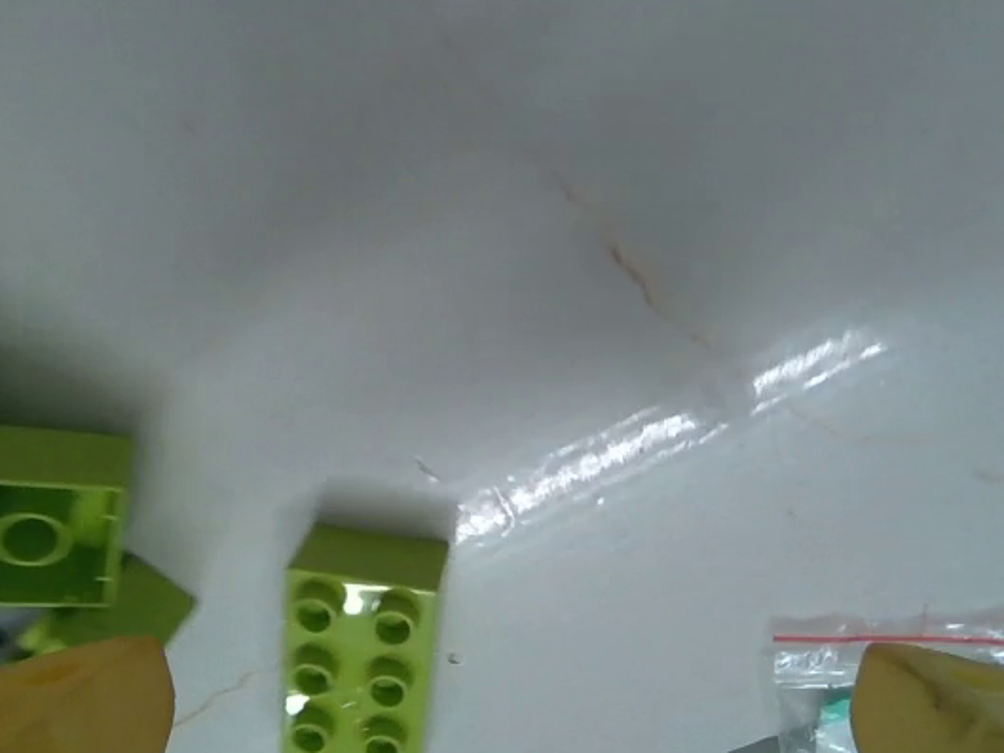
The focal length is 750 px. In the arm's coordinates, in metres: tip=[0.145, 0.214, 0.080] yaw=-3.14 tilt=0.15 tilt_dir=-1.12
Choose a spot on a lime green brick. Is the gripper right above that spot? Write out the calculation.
Lime green brick: pixel (365, 672)
Where the gripper would land: (536, 464)
Error right in the image ≈ -0.035 m
Error up in the image ≈ -0.041 m
Image right, in the arm's axes = (cos(yaw), sin(yaw)) = (cos(-3.14), sin(-3.14)) = (-1.000, -0.002)
Image up, in the arm's axes = (-sin(yaw), cos(yaw)) = (0.002, -1.000)
Move = error right × image right + error up × image up = -0.035 × (-1.000, -0.002) + (-0.041) × (0.002, -1.000) = (0.035, 0.041) m
New position = tip + move = (0.145, 0.214) + (0.035, 0.041) = (0.180, 0.255) m
Length of the move = √(0.035² + 0.041²) = 0.054 m
Lined up (within 0.02 m)? 0.054 ≥ 0.02, so no
